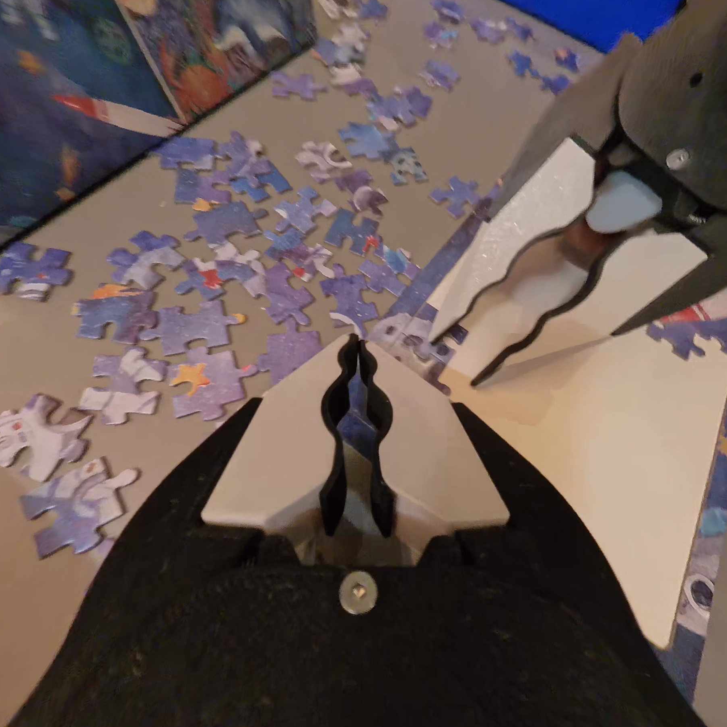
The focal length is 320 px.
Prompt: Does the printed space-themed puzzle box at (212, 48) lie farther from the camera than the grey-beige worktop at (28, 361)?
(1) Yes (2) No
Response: 1

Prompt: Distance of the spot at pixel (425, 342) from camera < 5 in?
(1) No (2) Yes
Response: 1

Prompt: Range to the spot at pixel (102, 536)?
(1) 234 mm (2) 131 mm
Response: 2

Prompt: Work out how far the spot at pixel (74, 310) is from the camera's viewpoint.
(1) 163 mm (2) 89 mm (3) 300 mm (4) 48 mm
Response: 1

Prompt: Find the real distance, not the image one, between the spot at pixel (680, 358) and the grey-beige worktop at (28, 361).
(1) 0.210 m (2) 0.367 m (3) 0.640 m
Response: 2

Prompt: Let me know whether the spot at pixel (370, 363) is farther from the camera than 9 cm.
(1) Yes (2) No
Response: 1

